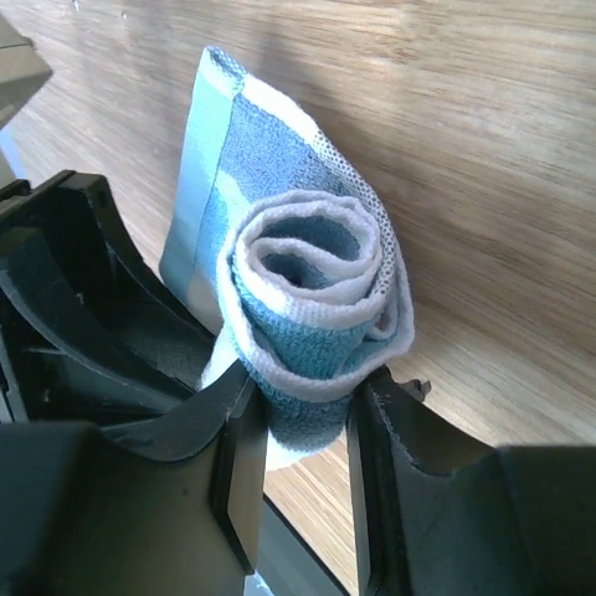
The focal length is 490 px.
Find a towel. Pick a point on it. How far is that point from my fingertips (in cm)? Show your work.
Where the fingertips would meet: pixel (308, 356), depth ~ 14.9 cm
Towel: pixel (281, 257), depth ~ 12.3 cm
Forward = object depth - fingertip depth = 12.3 - 14.9 = -2.6 cm
Right of the fingertips ~ -0.6 cm
Down from the fingertips ~ -2.8 cm
Total distance = sqrt(forward**2 + right**2 + down**2) = sqrt((-2.6)**2 + (-0.6)**2 + (-2.8)**2) = 3.9 cm
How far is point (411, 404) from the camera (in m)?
0.098
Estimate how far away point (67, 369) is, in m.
0.175
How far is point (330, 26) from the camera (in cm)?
13.1
